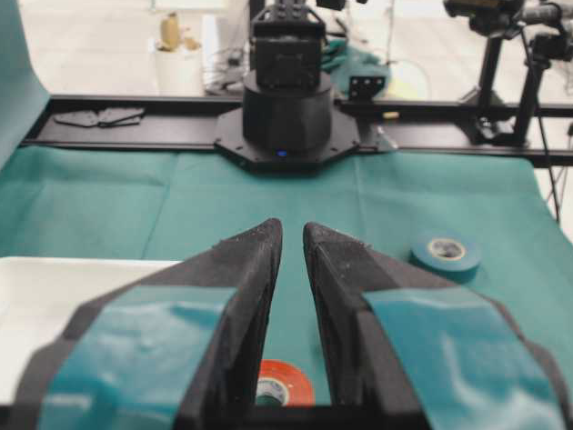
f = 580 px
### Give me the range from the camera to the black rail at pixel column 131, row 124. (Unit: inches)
36.4 inches

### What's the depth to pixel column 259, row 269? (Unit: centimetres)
13.3 centimetres

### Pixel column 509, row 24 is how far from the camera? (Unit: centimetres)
73.7 centimetres

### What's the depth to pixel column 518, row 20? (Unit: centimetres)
74.1 centimetres

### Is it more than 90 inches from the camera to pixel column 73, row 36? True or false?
true

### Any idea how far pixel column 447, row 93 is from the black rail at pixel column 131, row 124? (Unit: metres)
2.102 metres

